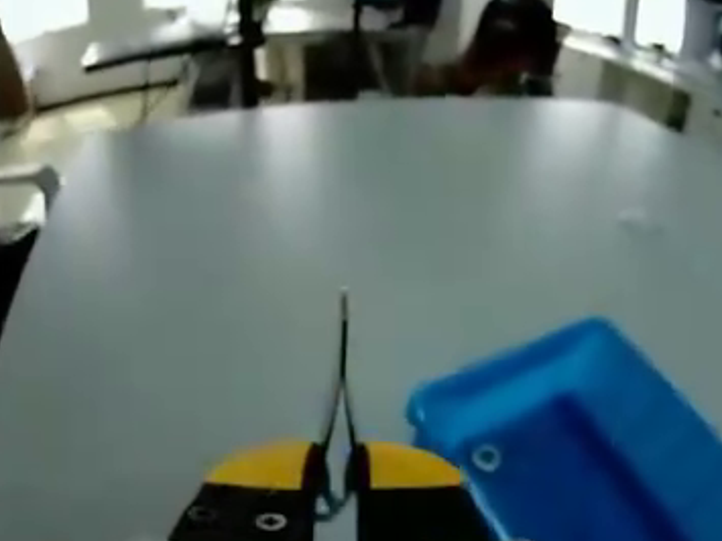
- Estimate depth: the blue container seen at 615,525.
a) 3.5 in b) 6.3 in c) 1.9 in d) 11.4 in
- b
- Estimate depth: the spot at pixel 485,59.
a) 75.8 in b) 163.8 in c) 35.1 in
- a
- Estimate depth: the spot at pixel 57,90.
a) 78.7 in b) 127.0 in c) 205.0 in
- b
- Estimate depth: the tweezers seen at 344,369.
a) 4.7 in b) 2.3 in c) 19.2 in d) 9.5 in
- d
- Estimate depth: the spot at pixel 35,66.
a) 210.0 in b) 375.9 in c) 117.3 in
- c
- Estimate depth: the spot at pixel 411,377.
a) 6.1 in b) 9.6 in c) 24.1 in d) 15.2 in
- b
